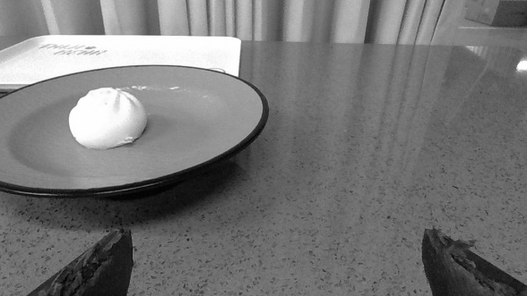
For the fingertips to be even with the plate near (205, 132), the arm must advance 7.4 in.
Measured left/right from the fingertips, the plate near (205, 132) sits 1.5 in left.
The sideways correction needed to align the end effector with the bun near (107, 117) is 4.2 in left.
